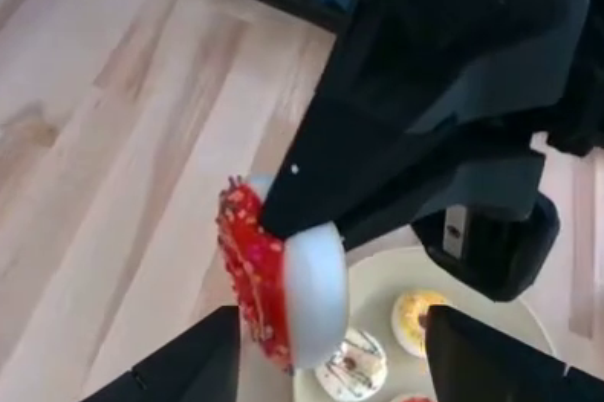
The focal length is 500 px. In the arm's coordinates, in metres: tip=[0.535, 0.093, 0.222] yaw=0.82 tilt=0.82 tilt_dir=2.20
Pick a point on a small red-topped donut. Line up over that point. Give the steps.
Small red-topped donut: pixel (269, 288)
Where the gripper would land: (346, 334)
Gap right in the image ≈ -0.018 m
Gap up in the image ≈ 0.008 m
Image right, in the arm's axes = (cos(yaw), sin(yaw)) = (cos(0.82), sin(0.82)) = (0.682, 0.731)
Image up, in the arm's axes = (-sin(yaw), cos(yaw)) = (-0.731, 0.682)
Move = gap right × image right + gap up × image up = -0.018 × (0.682, 0.731) + 0.008 × (-0.731, 0.682) = (-0.018, -0.008) m
Target = tip + move = (0.535, 0.093) + (-0.018, -0.008) = (0.517, 0.085) m
Length of the move = √((-0.018)² + (-0.008)²) = 0.01970 m
Already lined up (within 0.02 m)? 0.01970 < 0.02, so yes
